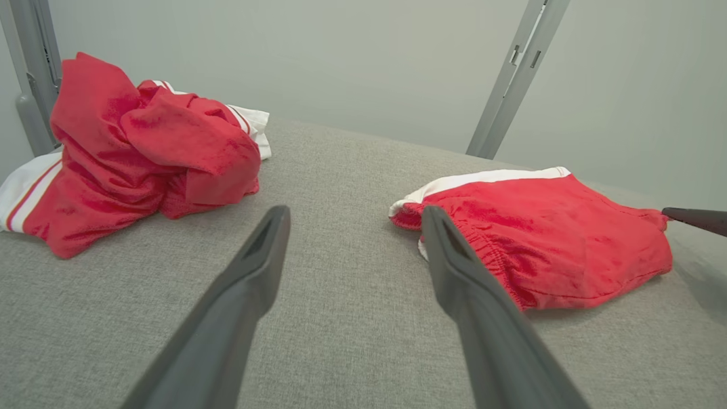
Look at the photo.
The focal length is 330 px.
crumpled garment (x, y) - (142, 160)
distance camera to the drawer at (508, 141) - not visible
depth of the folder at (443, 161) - no folder in view
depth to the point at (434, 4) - 642 mm
